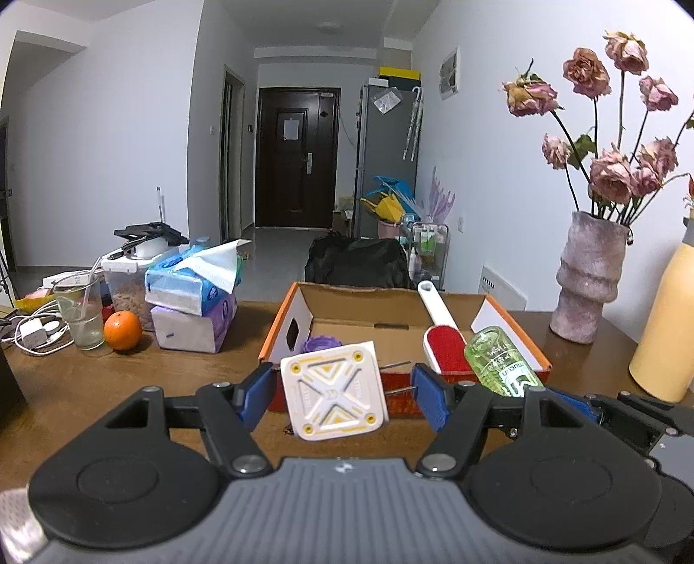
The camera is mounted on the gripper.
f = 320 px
which is nearer, the spot at pixel column 440, row 109 or the red cardboard box @ column 283, row 329
the red cardboard box @ column 283, row 329
Compared with the spot at pixel column 492, row 369, is the spot at pixel column 540, row 294 farther from the camera? (Y/N)
Y
The spot at pixel column 237, row 227 — depth in m?
3.78 m
what is distance between the red cardboard box @ column 283, row 329 and the spot at pixel column 492, row 369
(Unit: m)
0.28 m
Distance from the spot at pixel column 227, row 182 to the spot at pixel column 440, row 109 in m?
2.54 m
What's the camera depth reading for the spot at pixel column 589, row 425 in m?
0.06 m
